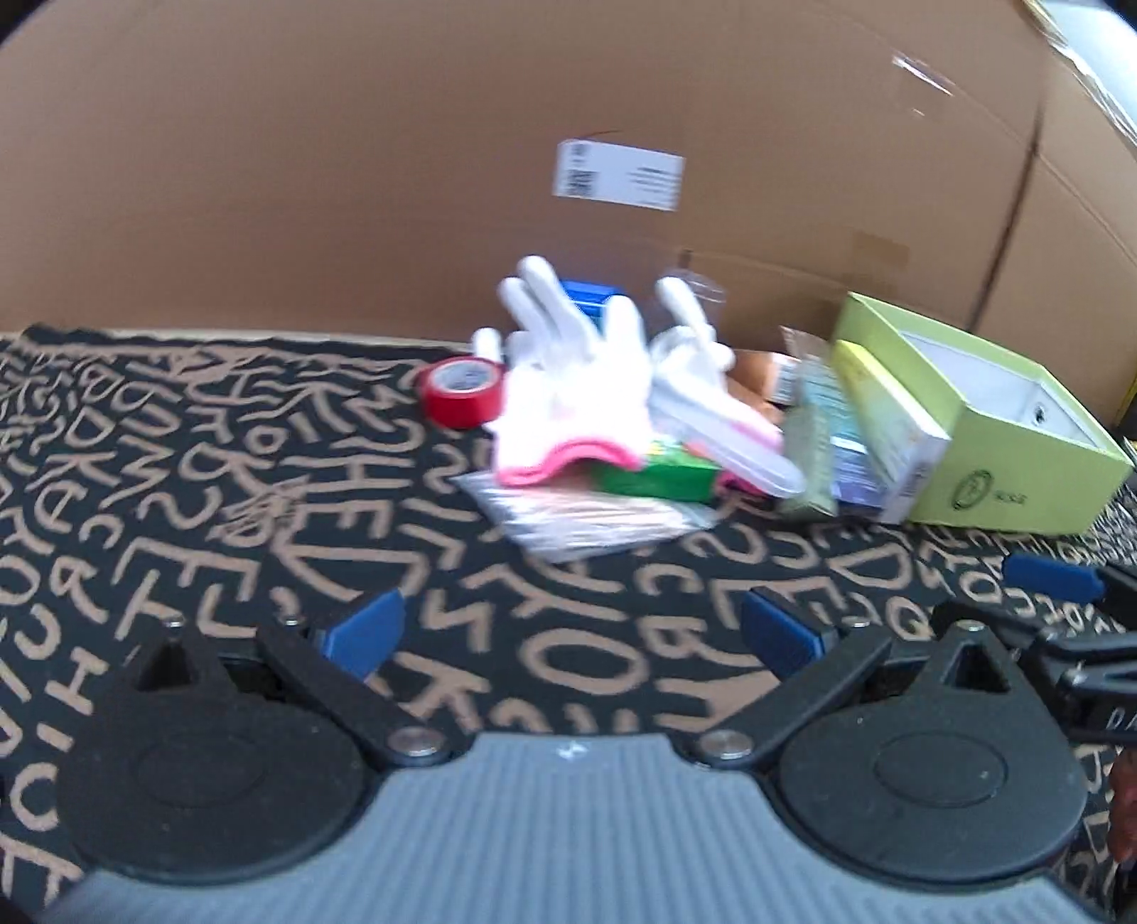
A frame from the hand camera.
In a photo editor, should I drag the green packet near [673, 473] right or left to bring it horizontally closer to the red tape roll?
(A) left
(B) right
(A) left
If a vertical line is drawn on the image halfway between the red tape roll and the green packet near [673, 473], is the green packet near [673, 473] to its right or left?
(A) left
(B) right
(B) right
To keep the part of the lime-green box near [1028, 460] in the shot while discarding one half, right or left, which half goes?
(A) right
(B) left
(B) left
